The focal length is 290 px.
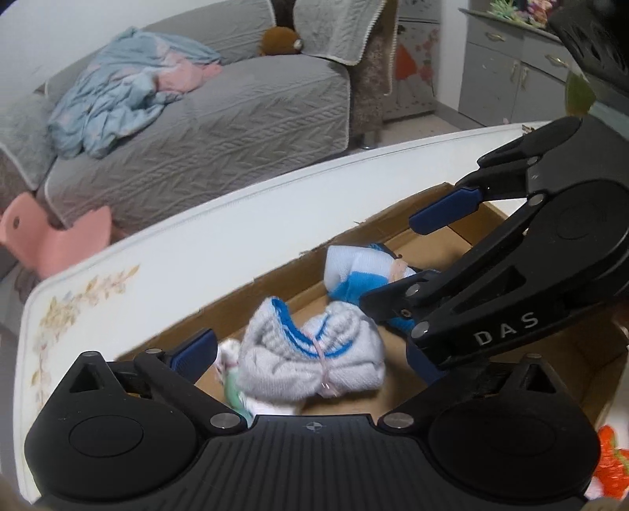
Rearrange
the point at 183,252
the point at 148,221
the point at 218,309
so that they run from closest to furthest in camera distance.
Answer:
the point at 218,309
the point at 183,252
the point at 148,221

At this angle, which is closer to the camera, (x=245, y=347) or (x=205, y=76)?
(x=245, y=347)

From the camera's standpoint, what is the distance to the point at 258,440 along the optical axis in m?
0.05

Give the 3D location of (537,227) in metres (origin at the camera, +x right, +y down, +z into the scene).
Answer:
(0.074, -0.013, 0.076)

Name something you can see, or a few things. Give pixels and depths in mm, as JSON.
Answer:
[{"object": "grey cabinet", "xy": [511, 79], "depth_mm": 908}, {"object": "shallow cardboard box", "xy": [397, 218], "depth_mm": 237}]

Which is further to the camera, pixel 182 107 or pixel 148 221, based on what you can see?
pixel 148 221

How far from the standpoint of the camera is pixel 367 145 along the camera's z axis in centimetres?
124.8

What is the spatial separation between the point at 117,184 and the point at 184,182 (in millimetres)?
239

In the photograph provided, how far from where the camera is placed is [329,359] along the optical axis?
0.15 meters

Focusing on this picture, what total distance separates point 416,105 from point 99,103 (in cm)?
150.8

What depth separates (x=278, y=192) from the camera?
0.33 meters

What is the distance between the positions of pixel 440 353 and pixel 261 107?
0.97 meters

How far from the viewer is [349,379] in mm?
152

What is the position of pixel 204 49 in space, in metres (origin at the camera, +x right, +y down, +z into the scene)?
(-0.497, -0.990, 1.007)

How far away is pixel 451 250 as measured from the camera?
0.813ft

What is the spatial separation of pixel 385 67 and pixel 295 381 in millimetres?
1222

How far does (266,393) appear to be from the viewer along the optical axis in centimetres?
14.7

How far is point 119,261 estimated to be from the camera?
0.941 ft
